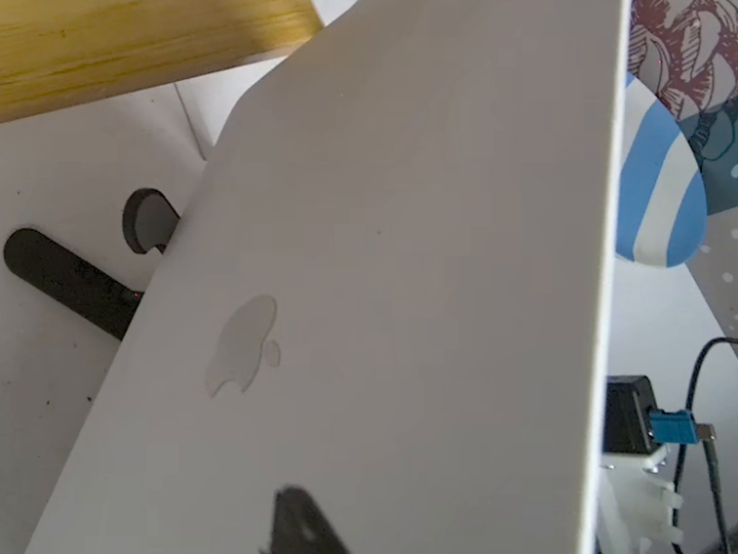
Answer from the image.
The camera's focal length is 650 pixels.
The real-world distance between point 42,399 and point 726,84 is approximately 67.4 centimetres.
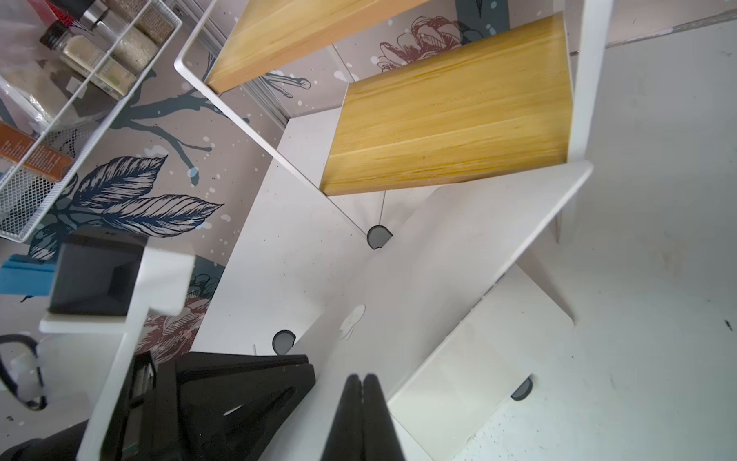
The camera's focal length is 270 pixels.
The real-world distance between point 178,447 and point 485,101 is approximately 36.5 centimetres.
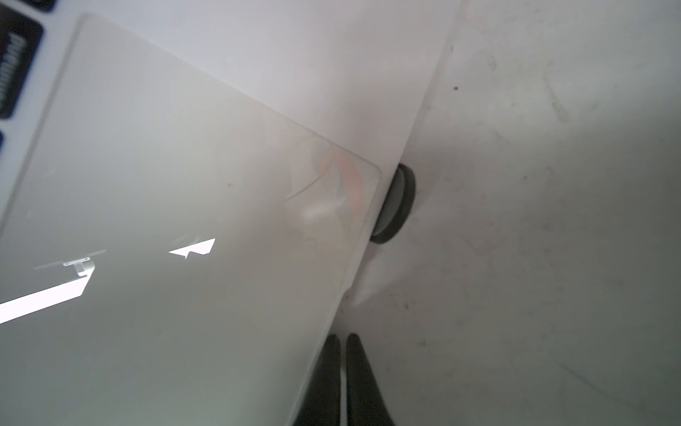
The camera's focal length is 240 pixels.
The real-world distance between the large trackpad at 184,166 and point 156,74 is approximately 3.6 centimetres.
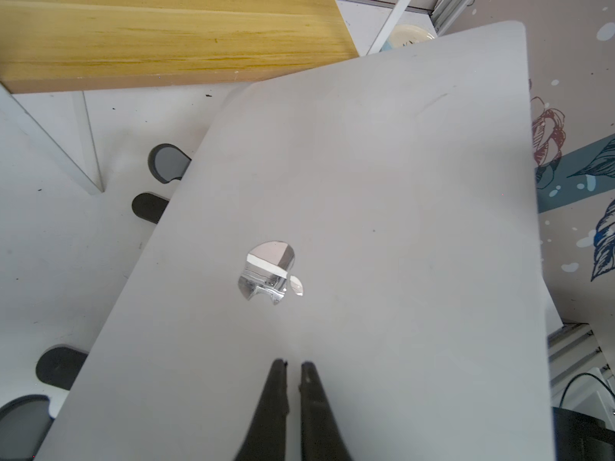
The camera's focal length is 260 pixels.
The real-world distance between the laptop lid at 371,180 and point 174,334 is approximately 11.7 centimetres.
